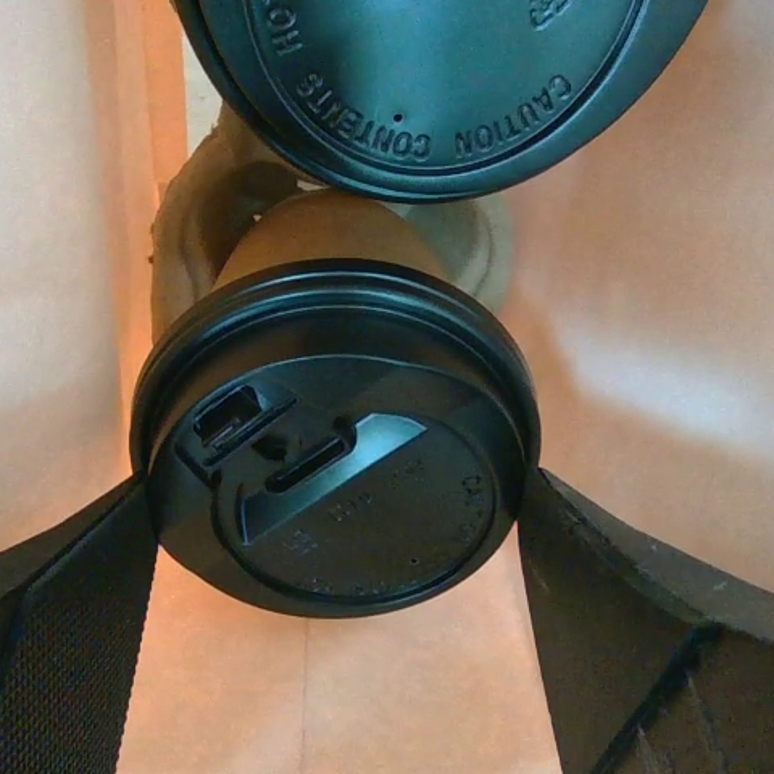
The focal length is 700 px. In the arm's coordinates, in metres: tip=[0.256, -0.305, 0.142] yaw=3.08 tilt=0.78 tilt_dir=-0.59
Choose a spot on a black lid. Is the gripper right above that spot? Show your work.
Black lid: pixel (336, 411)
Spot straight below the gripper: (340, 477)
Gap right in the picture ~ 0.009 m
Gap up in the picture ~ 0.025 m
Picture right, in the arm's axes = (cos(yaw), sin(yaw)) = (cos(3.08), sin(3.08)) = (-0.998, 0.062)
Picture up, in the arm's axes = (-sin(yaw), cos(yaw)) = (-0.062, -0.998)
Move = gap right * picture right + gap up * picture up = 0.009 * (-0.998, 0.062) + 0.025 * (-0.062, -0.998) = (-0.011, -0.024) m
Goal = tip + move = (0.256, -0.305) + (-0.011, -0.024) = (0.245, -0.329) m
Distance to move = sqrt((-0.011)**2 + (-0.024)**2) = 0.026 m
Lined up (within 0.02 m)? 0.026 >= 0.02, so no
